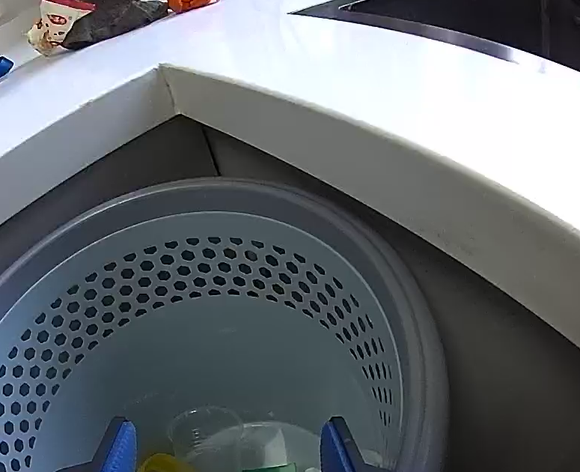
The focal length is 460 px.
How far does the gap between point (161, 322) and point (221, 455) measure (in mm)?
148

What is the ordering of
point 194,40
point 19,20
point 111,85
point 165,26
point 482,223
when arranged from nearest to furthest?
point 482,223 < point 111,85 < point 194,40 < point 165,26 < point 19,20

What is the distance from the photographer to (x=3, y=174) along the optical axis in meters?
0.223

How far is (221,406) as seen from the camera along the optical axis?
38.0 centimetres

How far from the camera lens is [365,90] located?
0.177m

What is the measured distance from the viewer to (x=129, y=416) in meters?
0.338

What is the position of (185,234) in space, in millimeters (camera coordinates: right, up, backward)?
(-65, 1, -282)

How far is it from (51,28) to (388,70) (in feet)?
1.024

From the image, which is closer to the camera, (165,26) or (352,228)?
(352,228)

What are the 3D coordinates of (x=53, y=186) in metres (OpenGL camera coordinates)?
(-0.138, 0.034, -0.247)

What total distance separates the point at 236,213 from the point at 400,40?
13.3 centimetres

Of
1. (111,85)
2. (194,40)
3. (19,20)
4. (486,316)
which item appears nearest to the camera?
(486,316)

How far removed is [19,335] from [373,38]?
27.3 cm

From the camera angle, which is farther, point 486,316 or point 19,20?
point 19,20

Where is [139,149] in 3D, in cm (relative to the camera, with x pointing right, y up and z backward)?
(-9.4, 5.8, -28.2)

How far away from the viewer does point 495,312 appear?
161mm

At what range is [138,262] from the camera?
291 millimetres

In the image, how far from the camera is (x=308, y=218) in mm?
232

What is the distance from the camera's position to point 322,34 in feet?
0.795

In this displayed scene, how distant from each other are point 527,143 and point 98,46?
13.88 inches

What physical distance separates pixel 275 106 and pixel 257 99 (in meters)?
0.013

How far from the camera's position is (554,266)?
116 mm

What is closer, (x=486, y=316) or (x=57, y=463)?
(x=486, y=316)
